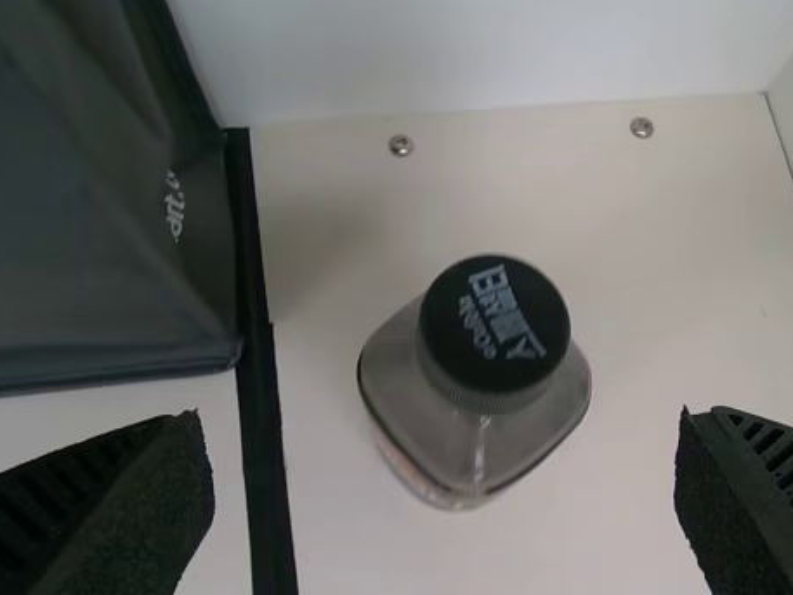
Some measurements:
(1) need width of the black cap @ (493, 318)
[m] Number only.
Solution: 0.04
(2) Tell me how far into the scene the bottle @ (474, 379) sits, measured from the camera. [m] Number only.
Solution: 0.17
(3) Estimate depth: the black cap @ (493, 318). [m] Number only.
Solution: 0.17
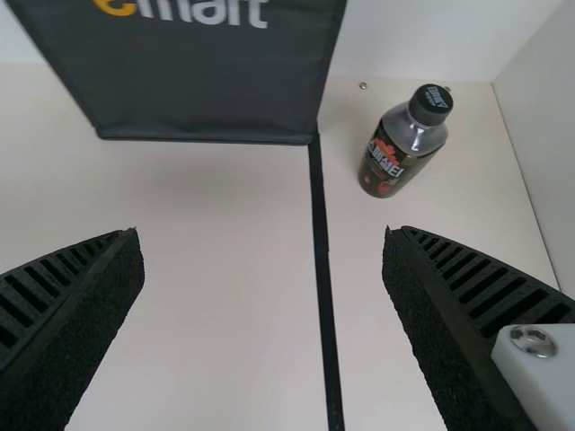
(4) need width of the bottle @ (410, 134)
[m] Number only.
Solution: 0.07
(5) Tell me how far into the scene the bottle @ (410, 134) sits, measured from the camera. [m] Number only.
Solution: 0.36
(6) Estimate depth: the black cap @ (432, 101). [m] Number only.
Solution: 0.34
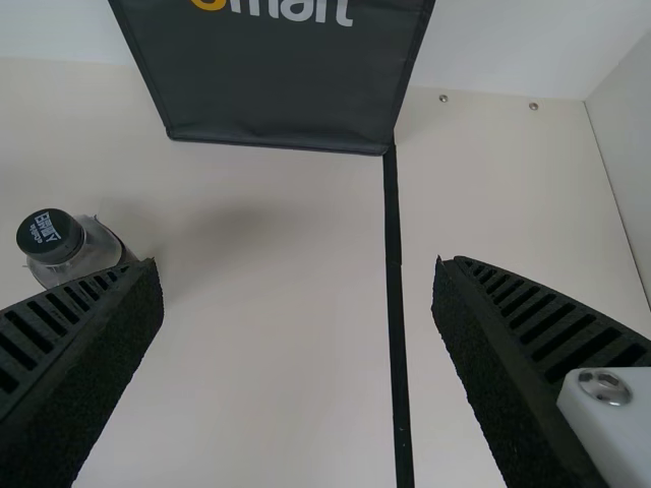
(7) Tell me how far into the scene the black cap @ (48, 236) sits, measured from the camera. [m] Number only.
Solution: 0.28
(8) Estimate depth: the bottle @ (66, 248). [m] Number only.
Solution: 0.29
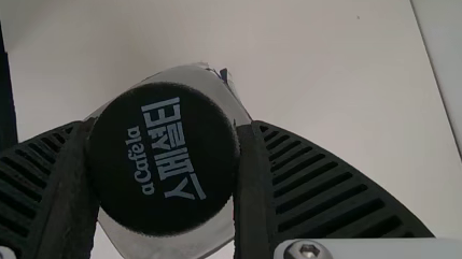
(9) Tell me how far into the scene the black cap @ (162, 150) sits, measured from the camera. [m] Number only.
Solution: 0.10
